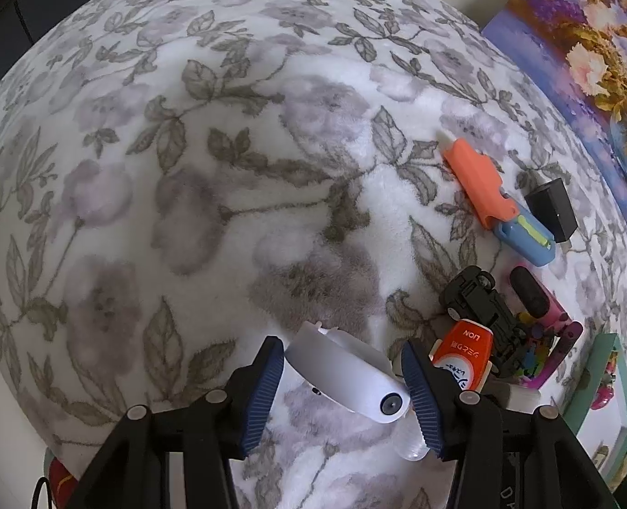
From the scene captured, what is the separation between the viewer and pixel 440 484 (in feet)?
0.436

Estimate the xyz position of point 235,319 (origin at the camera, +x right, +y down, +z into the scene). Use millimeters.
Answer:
(-41, 33, 140)

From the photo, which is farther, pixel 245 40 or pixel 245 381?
pixel 245 40

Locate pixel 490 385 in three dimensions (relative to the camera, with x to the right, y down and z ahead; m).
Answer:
(0.104, 0.077, 0.129)

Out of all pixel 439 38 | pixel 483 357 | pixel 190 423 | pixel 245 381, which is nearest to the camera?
pixel 190 423

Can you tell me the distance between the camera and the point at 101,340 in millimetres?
123

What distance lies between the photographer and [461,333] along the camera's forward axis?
119 millimetres

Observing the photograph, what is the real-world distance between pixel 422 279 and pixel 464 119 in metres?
0.151

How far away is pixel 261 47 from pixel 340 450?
28.3 cm

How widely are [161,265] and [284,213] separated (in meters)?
0.075

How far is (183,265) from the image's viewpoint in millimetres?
140

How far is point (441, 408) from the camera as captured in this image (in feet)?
0.214

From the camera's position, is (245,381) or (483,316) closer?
(245,381)

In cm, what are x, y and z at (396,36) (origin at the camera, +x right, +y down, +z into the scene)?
(7.8, -22.8, 21.7)

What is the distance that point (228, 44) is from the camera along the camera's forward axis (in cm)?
17.6

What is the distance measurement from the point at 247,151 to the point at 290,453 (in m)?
0.178

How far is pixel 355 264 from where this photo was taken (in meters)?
0.157

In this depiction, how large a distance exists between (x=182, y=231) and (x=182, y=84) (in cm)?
11.7

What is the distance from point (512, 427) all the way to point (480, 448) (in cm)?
1.9

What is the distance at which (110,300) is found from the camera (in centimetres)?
12.9

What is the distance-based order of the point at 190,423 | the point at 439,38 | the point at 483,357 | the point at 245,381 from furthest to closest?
the point at 439,38 > the point at 483,357 > the point at 245,381 > the point at 190,423

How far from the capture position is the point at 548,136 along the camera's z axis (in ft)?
0.762

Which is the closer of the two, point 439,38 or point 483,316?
point 483,316
